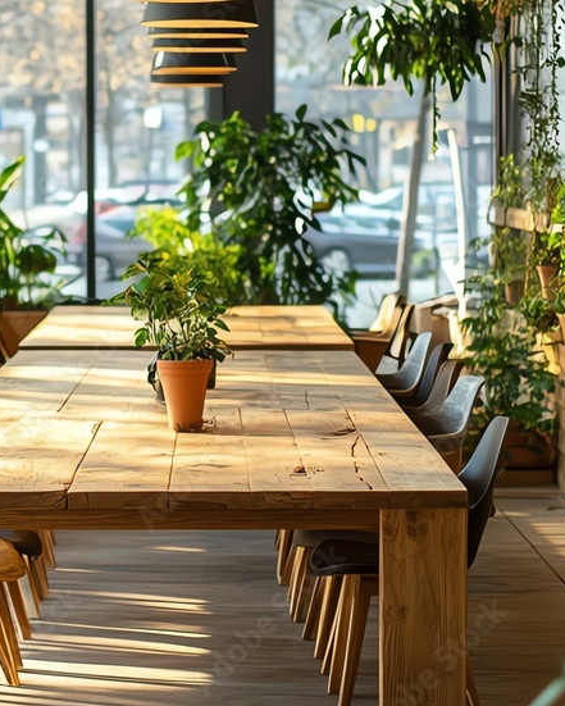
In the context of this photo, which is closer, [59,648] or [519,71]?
[59,648]

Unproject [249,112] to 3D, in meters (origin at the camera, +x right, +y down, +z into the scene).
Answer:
(-0.22, -1.61, 9.76)

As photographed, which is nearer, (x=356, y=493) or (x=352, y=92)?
(x=356, y=493)

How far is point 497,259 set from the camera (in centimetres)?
820

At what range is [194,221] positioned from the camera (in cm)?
910

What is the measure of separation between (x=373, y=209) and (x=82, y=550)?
4.70m

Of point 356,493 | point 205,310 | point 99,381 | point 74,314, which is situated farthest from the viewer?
point 74,314

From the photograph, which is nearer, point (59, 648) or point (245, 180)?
point (59, 648)

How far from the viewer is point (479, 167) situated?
9989 mm

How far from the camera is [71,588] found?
538 centimetres

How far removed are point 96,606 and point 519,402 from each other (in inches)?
128

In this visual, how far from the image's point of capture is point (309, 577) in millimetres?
5028

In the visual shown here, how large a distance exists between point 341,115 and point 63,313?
3105mm

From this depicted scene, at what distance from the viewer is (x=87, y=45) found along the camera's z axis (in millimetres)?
10045

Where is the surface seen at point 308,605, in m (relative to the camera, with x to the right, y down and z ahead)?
(0.08, 0.84, 4.99)

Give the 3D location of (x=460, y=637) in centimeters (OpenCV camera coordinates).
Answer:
(42, 68, 362)

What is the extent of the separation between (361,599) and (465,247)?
6.17 meters

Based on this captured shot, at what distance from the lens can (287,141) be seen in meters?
8.89

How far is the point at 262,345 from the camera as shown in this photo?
254 inches

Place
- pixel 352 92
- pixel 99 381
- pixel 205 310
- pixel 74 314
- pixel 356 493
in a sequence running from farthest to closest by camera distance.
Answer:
pixel 352 92 → pixel 74 314 → pixel 99 381 → pixel 205 310 → pixel 356 493

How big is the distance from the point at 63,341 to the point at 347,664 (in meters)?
2.93

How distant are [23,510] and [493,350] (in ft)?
14.6

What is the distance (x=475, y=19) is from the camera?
26.8 ft
